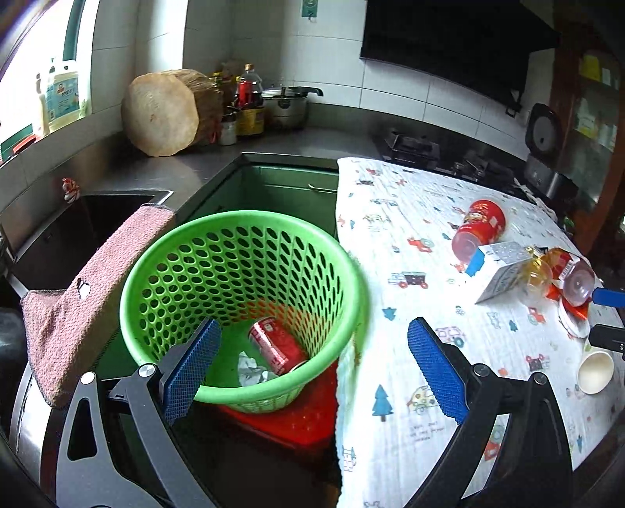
(1) What depth does the camera see point 431,435 at, in centimeters? Tell me briefly.
Solution: I'd estimate 13.9 centimeters.
(2) What is the distance between the camera and point 366,261, in centimeters? Tell me briefly.
Solution: Close to 30.4 centimeters.
(3) How much distance separates the camera from point 298,76, in centimeters? Tell me briefly.
Solution: Roughly 92.5 centimeters from the viewpoint.
(4) Which sits in front relative to the camera, point 307,107 or point 109,210? Tell me briefly.
Solution: Point 109,210 is the nearer one.
(5) Which of point 324,88 and point 396,359 is at the front, depth-wise? Tell me briefly.
Solution: That's point 396,359.
